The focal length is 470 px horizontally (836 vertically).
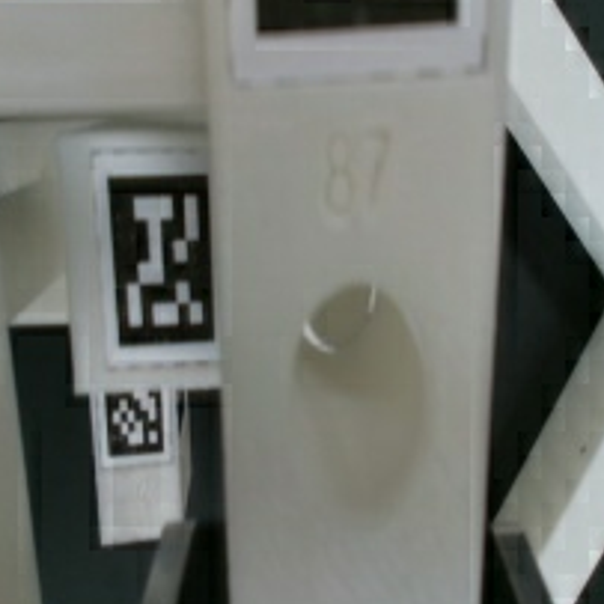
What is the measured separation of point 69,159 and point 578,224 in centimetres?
18.8

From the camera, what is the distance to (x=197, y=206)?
0.098m

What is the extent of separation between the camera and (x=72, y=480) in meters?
0.213

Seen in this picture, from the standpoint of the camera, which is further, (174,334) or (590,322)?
(590,322)

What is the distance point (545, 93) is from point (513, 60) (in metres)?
0.014

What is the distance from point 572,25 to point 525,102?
0.155ft

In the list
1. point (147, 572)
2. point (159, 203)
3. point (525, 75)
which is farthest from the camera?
point (147, 572)

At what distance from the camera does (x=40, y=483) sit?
0.698ft

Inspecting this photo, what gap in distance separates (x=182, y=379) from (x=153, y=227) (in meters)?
0.019

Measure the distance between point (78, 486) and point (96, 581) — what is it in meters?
0.028

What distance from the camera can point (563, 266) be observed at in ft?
0.675

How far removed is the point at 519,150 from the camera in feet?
0.649

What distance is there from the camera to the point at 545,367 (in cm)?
21.2

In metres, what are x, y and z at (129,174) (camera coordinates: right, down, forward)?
(-0.035, -0.015, 0.097)

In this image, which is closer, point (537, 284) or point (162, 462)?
point (162, 462)

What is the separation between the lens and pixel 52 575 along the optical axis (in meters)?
0.219

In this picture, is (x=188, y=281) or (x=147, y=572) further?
(x=147, y=572)

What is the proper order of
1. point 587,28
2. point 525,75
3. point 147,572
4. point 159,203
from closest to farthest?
point 159,203, point 525,75, point 587,28, point 147,572

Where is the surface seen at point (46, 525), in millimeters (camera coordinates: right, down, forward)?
(-116, 57, 216)

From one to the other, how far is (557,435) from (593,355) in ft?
0.083

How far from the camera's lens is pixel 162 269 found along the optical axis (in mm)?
100

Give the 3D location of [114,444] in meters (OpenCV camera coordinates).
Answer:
(-0.070, 0.030, 0.177)

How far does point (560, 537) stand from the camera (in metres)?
0.192
